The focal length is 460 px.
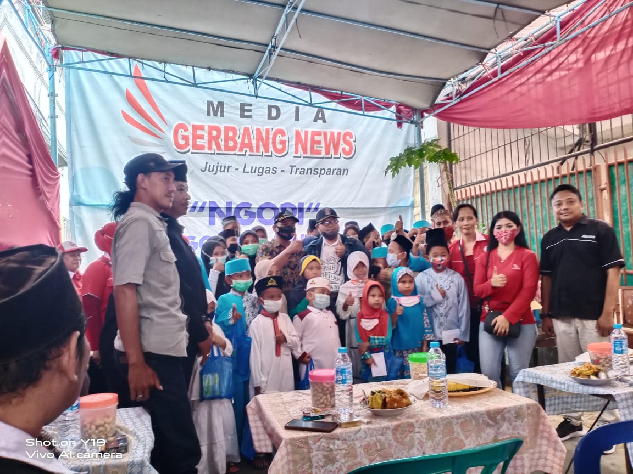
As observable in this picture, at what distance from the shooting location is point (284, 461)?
5.86 feet

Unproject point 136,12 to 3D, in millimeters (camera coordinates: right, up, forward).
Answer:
(-1792, 2240, 4602)

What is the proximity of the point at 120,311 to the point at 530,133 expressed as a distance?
7213 mm

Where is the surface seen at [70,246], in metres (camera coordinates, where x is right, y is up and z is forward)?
(-2.23, -0.08, 4.19)

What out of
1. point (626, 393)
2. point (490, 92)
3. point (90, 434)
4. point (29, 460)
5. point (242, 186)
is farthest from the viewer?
point (242, 186)

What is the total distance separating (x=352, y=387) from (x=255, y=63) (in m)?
4.64

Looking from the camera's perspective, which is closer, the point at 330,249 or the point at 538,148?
the point at 330,249

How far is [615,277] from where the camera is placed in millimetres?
3330

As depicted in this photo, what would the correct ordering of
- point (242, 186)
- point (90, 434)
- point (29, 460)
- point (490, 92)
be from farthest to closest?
point (242, 186), point (490, 92), point (90, 434), point (29, 460)

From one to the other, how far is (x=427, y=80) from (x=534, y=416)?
14.6 feet

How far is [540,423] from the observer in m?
2.17

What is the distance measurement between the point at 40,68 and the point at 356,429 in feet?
19.5

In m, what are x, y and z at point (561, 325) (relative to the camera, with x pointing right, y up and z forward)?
(1.87, -0.67, 3.53)

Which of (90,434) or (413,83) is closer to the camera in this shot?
(90,434)

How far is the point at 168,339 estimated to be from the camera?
2262 mm

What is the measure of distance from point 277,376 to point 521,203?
17.7ft

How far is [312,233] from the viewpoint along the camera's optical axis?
5512mm

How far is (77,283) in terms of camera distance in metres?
4.27

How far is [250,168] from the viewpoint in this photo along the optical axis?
6.71m

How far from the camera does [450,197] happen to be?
6336 mm

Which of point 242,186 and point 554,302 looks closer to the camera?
point 554,302

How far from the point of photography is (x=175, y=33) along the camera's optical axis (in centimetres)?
505

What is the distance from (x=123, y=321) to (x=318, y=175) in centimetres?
510
